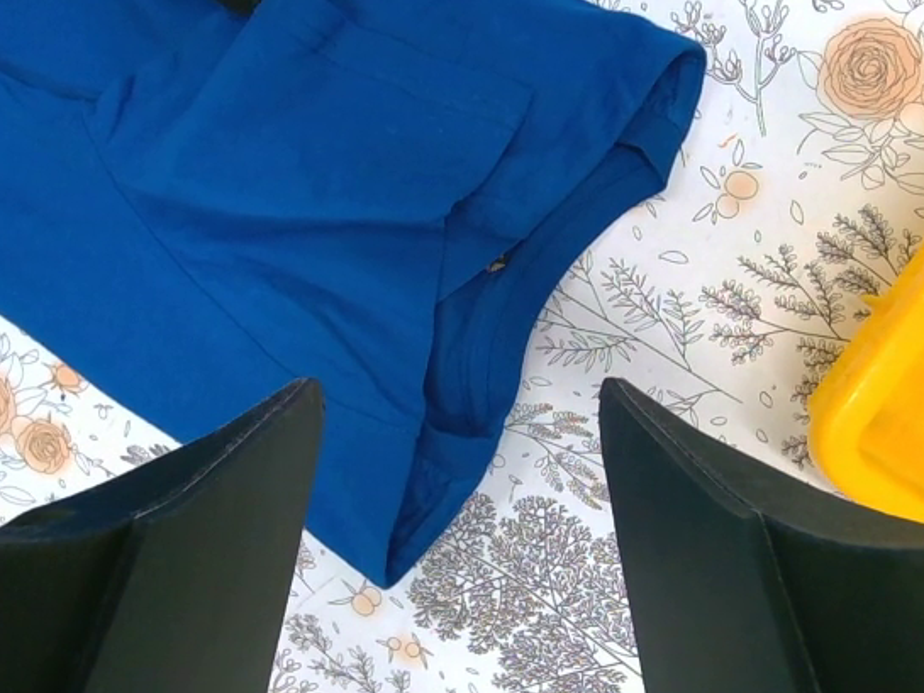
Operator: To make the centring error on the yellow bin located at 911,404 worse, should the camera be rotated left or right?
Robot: Left.
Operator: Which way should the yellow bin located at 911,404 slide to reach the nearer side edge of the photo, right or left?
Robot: Right.
